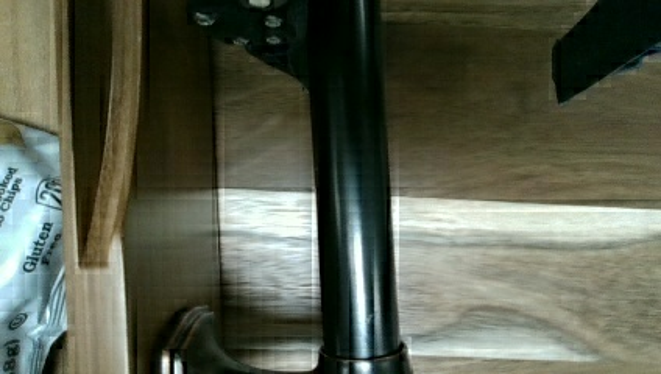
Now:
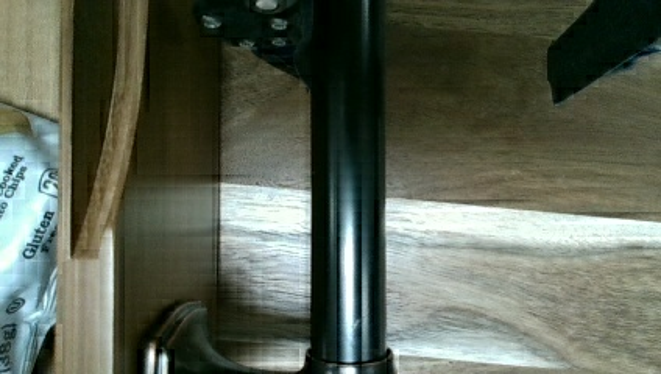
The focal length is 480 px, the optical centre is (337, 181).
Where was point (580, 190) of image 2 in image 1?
[607, 183]
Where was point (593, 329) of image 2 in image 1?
[624, 320]
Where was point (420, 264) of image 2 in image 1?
[451, 263]
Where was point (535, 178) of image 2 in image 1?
[563, 172]
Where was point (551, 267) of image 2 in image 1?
[580, 260]
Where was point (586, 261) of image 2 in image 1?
[616, 252]
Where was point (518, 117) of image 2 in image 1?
[544, 111]
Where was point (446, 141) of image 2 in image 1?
[473, 138]
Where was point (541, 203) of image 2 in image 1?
[570, 197]
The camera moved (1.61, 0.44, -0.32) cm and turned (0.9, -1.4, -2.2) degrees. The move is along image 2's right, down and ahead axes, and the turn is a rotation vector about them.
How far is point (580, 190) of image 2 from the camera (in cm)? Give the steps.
In image 1: (607, 183)
Lens distortion: small
With the camera's turn undone = (607, 183) rotated by (-0.9, 1.4, 2.2) degrees = (622, 201)
Disparity in x = 622 - 580 = 42 px
Pixels from centre = 622 - 337 = 285 px
Depth = (focal length * move right - pixels from centre * move ahead) / disparity = (480 * 1.61 - 285 * (-0.32)) / 42 = (772.8 - (-91.2)) / 42 = 864 / 42 = 20.6 cm
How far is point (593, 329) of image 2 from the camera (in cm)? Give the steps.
In image 1: (624, 320)
Lens distortion: small
With the camera's turn undone = (624, 320) rotated by (-0.9, 1.4, 2.2) degrees = (636, 342)
Disparity in x = 636 - 593 = 43 px
Pixels from centre = 636 - 337 = 299 px
Depth = (focal length * move right - pixels from centre * move ahead) / disparity = (480 * 1.61 - 299 * (-0.32)) / 43 = (772.8 - (-95.68)) / 43 = 868.48 / 43 = 20.2 cm
